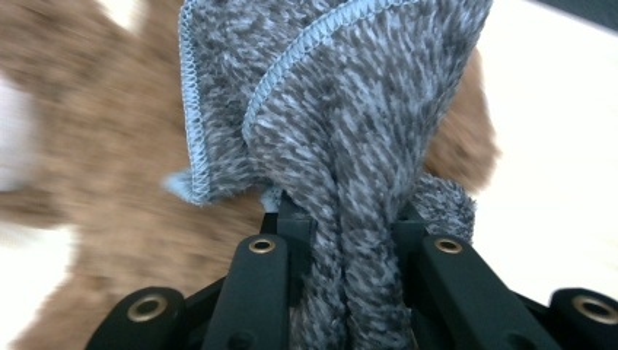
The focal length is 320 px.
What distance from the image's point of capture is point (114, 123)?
239mm

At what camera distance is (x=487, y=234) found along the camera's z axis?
22.5 cm

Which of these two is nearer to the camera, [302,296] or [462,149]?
[302,296]

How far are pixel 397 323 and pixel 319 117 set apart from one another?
54 millimetres

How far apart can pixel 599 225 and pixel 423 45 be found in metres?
0.248

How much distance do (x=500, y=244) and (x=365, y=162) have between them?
7.79 inches

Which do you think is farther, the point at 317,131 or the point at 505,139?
the point at 505,139

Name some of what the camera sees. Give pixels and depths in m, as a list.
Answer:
- bear (102,146): 0.234 m

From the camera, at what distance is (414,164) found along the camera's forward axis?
0.080 meters

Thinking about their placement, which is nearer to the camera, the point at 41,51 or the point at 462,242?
the point at 462,242

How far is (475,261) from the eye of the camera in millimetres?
68

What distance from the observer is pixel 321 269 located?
0.262 feet

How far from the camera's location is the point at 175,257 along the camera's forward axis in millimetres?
214

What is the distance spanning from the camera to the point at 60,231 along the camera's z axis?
0.220 meters

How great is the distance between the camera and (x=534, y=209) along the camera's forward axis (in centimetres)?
23.1

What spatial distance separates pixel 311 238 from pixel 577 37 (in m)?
0.336

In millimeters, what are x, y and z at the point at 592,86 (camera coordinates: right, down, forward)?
(236, -73, 262)

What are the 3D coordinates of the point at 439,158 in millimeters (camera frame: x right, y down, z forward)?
(98, -12, 238)
